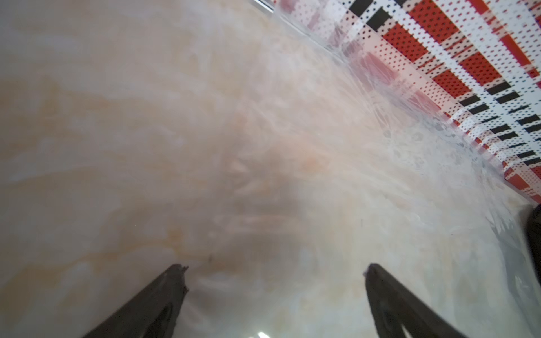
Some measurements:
From the camera's viewpoint, is pixel (57, 291) closer in than pixel (464, 324)?
Answer:
yes
Tell me the distance from the camera to pixel (474, 232). A rough figure will do.
Answer:
10 inches
Range to pixel (115, 100)? A rough figure will do.
Answer:
4 inches
